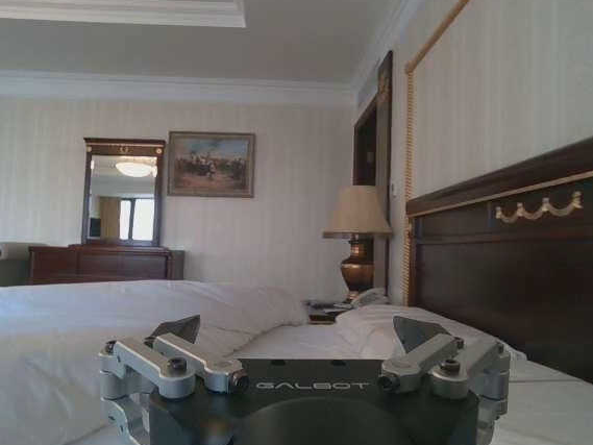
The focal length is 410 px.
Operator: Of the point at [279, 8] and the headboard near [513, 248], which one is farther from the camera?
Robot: point at [279, 8]
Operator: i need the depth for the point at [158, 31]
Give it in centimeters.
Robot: 294
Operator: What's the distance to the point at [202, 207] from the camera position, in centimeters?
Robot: 371
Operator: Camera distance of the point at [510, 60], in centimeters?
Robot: 134
